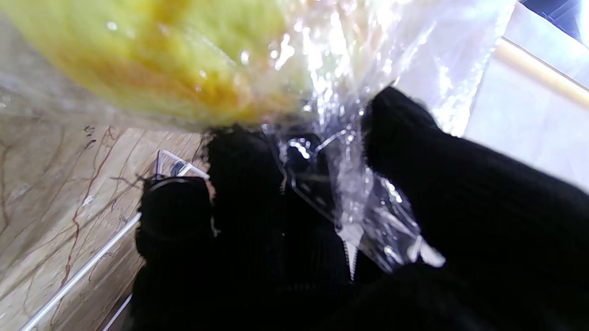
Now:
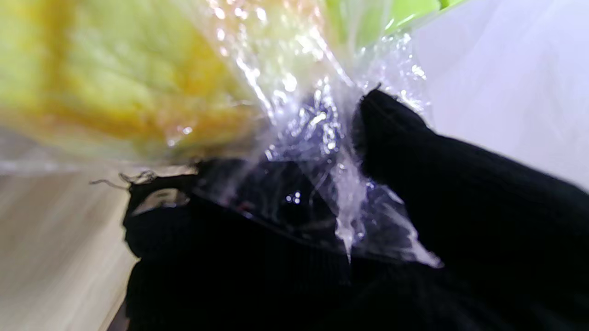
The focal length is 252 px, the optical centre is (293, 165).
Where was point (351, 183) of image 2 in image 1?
moved
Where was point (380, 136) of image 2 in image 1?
on the gripper
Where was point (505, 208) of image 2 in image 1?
on the gripper
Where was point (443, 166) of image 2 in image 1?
on the gripper
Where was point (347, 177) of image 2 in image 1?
moved
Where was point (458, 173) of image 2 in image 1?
on the gripper
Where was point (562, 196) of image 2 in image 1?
on the gripper
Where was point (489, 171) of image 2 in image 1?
on the gripper
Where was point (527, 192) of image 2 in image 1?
on the gripper
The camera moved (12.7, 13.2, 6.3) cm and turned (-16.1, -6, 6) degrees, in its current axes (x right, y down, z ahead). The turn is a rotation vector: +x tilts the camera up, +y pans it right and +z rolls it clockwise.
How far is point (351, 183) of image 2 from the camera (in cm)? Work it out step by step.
In image 1: it moved, so can't triangulate
Depth by eye ≈ 9.3 cm
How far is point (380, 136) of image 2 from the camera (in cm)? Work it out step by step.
In image 1: it moves with the camera, so can't triangulate
Depth by eye ≈ 8.6 cm
